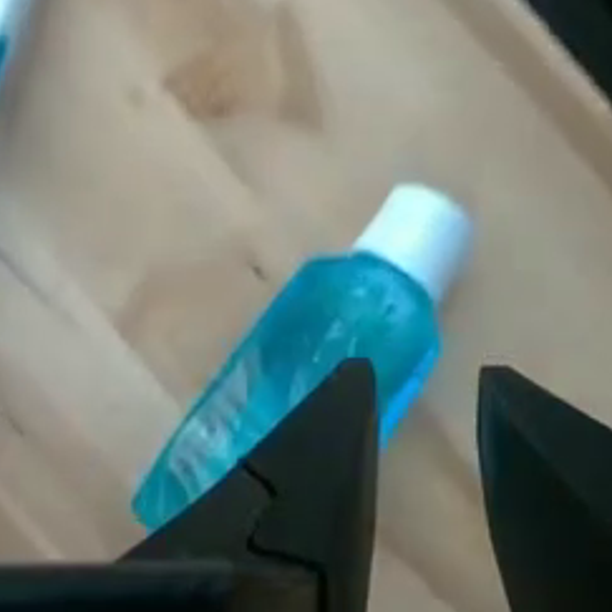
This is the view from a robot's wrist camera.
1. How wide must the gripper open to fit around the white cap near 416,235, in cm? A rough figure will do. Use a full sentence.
Measured across, the white cap near 416,235 comes to 2 centimeters.
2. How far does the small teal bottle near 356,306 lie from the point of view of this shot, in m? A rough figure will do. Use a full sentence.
From the lens, the small teal bottle near 356,306 is about 0.16 meters away.
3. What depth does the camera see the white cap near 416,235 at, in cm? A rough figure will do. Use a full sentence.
The z-distance from the camera to the white cap near 416,235 is 18 centimeters.
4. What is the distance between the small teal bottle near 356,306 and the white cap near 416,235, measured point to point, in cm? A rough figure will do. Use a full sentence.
The distance of the small teal bottle near 356,306 from the white cap near 416,235 is about 3 centimeters.
